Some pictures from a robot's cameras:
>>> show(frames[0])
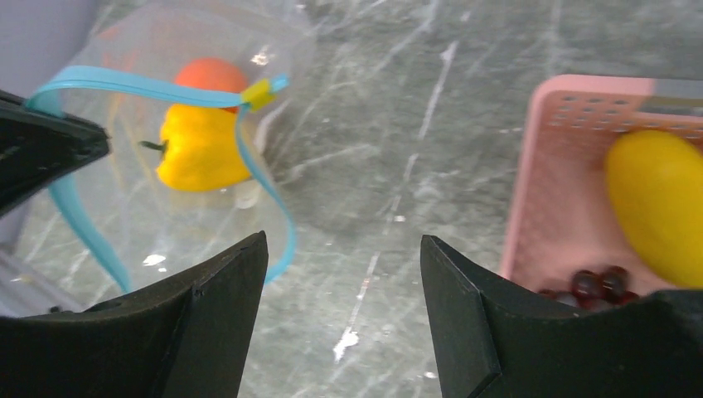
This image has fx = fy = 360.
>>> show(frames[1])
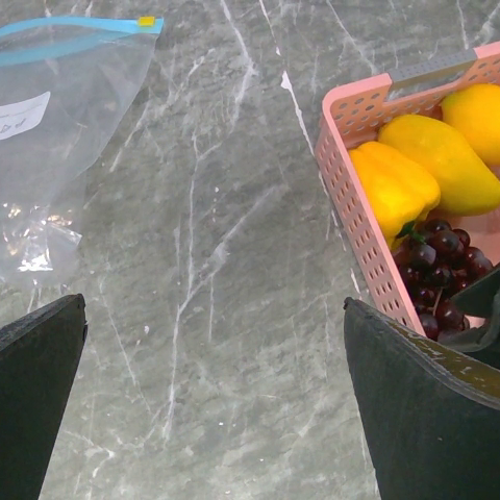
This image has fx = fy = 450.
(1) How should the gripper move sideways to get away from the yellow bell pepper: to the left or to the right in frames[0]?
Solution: right
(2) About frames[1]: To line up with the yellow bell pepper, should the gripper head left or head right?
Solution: right
